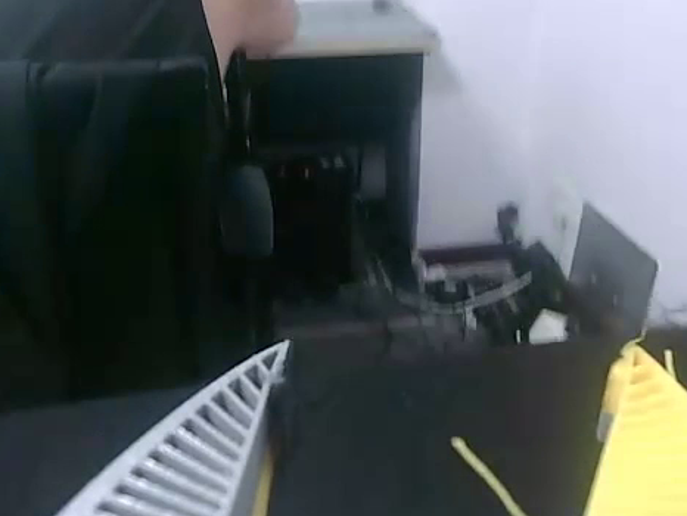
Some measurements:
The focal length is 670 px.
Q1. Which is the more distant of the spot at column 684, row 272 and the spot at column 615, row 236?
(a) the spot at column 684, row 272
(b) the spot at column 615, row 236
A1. (b) the spot at column 615, row 236

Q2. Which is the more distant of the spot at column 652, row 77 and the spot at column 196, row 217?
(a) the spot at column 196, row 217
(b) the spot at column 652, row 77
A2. (b) the spot at column 652, row 77

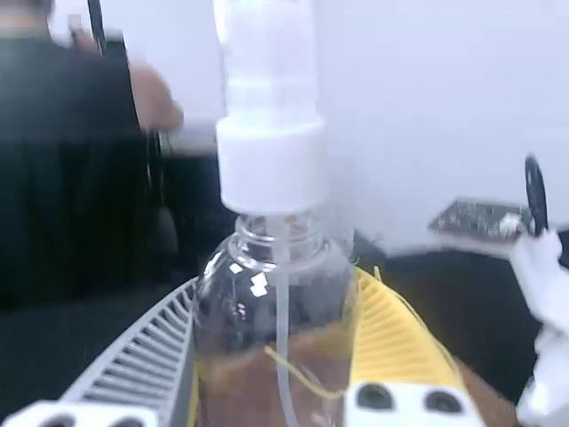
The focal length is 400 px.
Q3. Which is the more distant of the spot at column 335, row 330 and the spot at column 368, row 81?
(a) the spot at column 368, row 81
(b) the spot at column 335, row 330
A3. (a) the spot at column 368, row 81

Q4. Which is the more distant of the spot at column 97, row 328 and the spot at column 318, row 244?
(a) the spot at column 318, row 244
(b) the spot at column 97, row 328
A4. (b) the spot at column 97, row 328

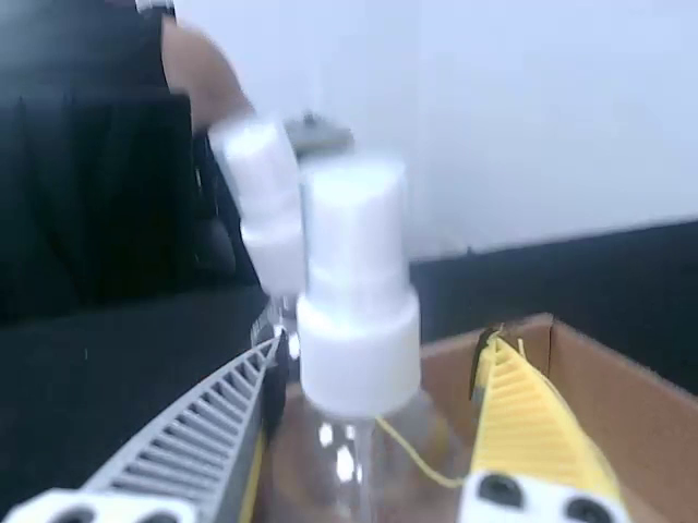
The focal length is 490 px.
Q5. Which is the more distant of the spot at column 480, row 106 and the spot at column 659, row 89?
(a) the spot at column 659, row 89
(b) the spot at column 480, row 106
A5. (b) the spot at column 480, row 106

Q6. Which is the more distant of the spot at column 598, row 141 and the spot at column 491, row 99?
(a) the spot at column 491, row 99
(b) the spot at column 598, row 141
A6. (a) the spot at column 491, row 99

